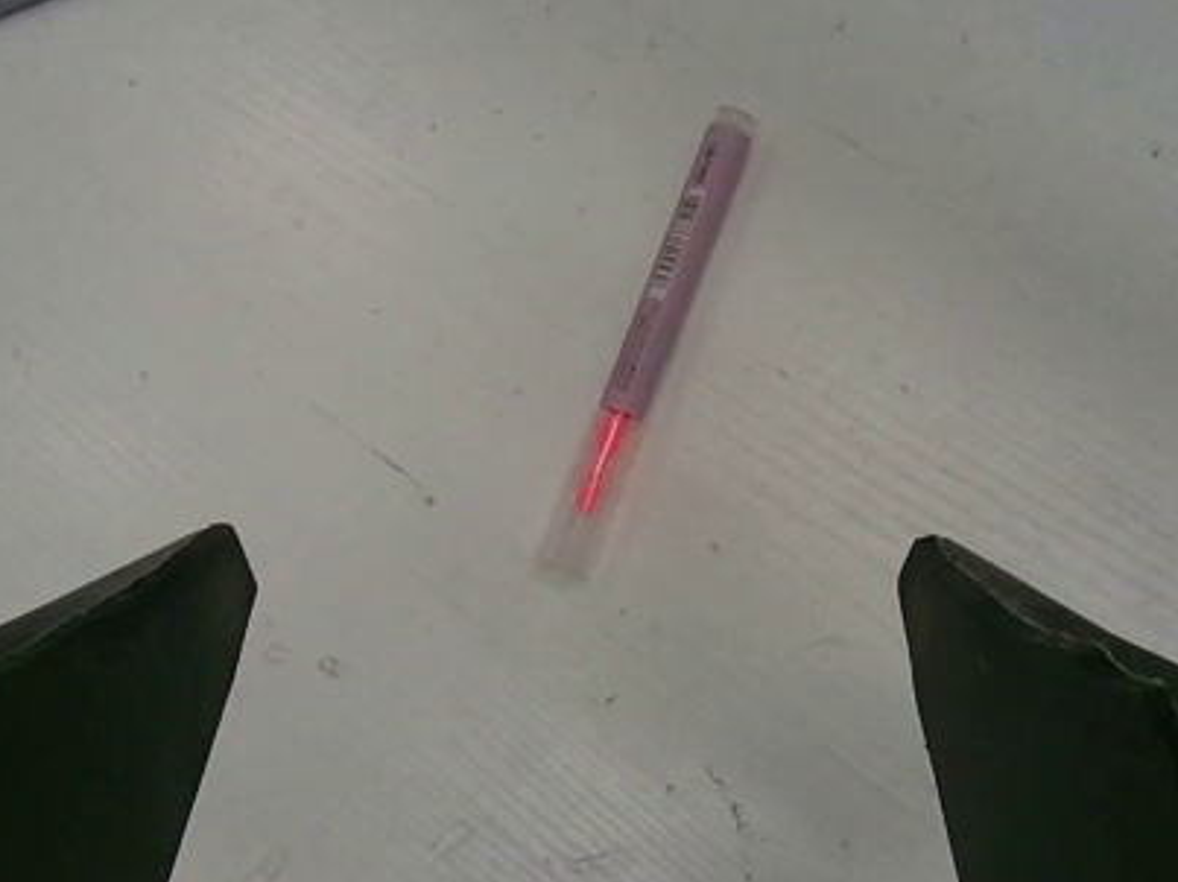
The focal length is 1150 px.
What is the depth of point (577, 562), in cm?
27.8
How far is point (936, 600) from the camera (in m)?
0.137
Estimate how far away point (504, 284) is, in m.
0.294
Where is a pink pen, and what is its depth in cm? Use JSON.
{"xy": [720, 162], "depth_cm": 28.0}
